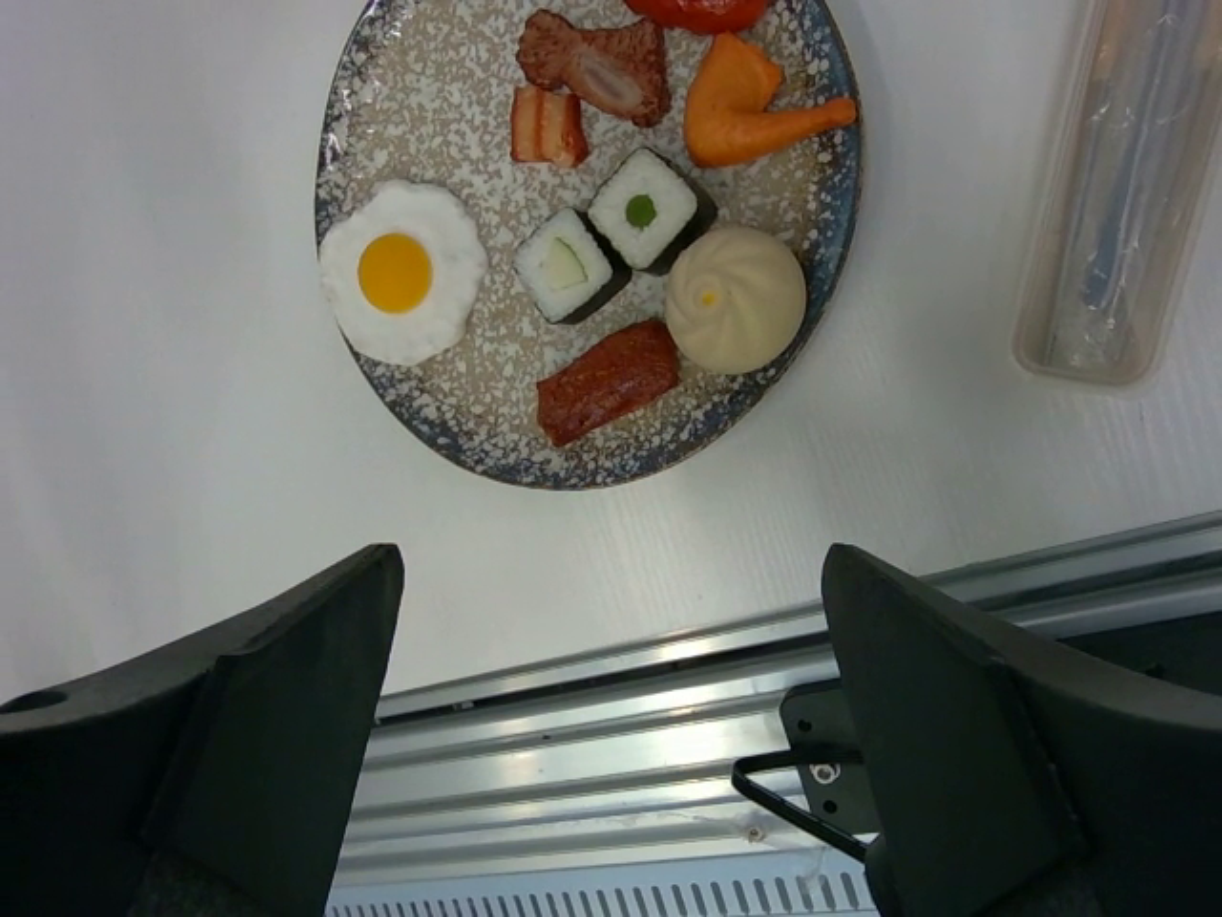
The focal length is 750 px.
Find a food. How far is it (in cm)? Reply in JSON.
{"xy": [631, 367], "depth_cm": 33.4}
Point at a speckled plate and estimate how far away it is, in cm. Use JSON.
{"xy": [426, 77], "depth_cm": 37.0}
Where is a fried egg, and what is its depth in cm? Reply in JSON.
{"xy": [405, 262], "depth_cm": 37.3}
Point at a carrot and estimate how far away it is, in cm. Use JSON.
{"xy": [728, 125], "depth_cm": 30.0}
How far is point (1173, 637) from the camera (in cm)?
28.6
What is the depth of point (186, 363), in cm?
46.3
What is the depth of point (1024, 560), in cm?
30.9
